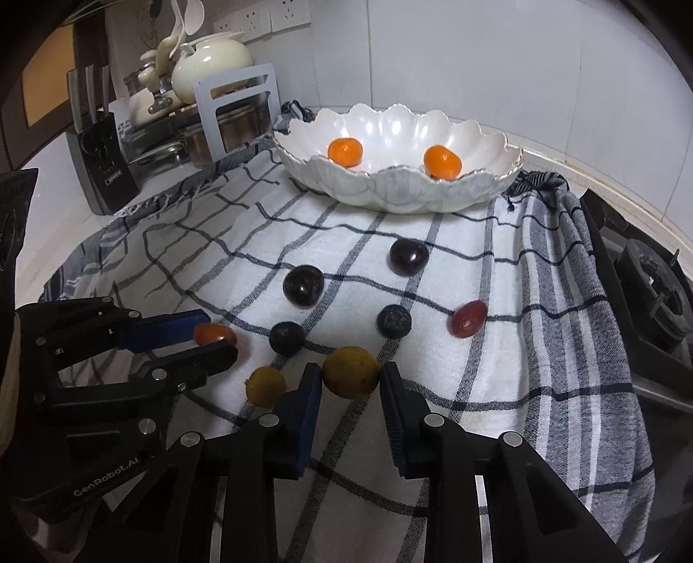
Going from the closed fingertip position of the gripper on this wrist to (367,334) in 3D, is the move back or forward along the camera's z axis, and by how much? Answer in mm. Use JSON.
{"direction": "forward", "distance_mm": 37}

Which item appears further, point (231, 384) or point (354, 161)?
point (354, 161)

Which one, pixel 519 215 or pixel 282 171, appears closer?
pixel 519 215

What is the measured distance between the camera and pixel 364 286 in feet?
0.63

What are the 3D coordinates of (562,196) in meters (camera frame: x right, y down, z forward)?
(0.242, -0.116, 0.217)

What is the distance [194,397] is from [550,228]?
0.35m

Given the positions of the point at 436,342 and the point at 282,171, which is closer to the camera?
the point at 436,342

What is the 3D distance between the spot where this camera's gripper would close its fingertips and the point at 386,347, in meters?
0.04

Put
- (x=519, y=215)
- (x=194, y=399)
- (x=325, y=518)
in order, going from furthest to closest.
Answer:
(x=519, y=215) > (x=194, y=399) > (x=325, y=518)

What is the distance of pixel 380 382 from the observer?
11.4cm

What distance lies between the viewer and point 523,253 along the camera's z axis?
0.622 ft

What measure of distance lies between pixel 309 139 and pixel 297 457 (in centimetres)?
35.1

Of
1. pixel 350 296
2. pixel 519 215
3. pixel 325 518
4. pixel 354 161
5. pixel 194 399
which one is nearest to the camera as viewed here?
pixel 325 518

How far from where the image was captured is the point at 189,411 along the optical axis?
133 millimetres

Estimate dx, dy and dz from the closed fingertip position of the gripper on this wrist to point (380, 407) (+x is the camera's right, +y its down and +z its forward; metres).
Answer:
(0.015, 0.023, 0.006)

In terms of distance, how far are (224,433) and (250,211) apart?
22.2cm

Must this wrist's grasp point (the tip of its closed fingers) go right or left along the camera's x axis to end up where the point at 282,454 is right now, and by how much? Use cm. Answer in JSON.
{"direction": "left", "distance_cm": 2.2}

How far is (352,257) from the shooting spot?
0.699 feet

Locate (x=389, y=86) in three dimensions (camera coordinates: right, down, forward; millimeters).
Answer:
(64, -351, 338)

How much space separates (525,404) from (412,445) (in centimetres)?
9.5

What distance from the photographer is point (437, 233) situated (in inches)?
9.00

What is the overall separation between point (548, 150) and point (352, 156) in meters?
0.32

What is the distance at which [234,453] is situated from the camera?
6.2 cm

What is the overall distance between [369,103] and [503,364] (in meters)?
0.45

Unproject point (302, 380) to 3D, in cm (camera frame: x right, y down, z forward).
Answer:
(-2.0, 3.4, 10.6)

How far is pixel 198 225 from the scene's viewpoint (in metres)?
0.27

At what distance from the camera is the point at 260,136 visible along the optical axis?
0.41 meters
